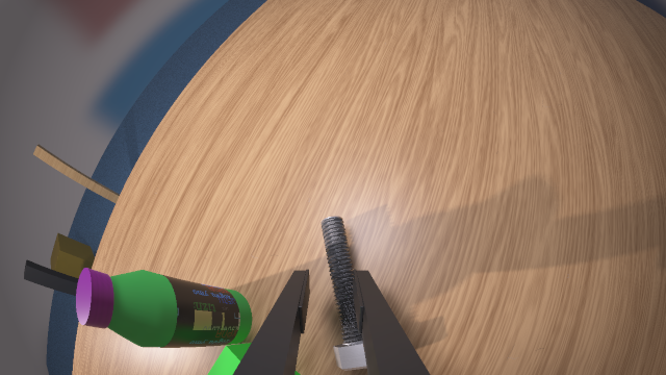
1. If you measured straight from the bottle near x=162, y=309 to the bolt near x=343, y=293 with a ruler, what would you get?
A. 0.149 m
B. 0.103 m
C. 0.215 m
B
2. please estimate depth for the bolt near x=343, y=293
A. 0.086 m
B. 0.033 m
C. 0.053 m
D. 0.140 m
D
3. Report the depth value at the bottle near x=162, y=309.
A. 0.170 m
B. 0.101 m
B
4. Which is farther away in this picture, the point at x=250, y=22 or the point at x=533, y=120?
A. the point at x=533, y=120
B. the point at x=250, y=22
B
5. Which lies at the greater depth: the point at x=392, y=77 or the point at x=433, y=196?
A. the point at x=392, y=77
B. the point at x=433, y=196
A
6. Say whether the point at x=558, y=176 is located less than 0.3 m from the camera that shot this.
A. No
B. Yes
B
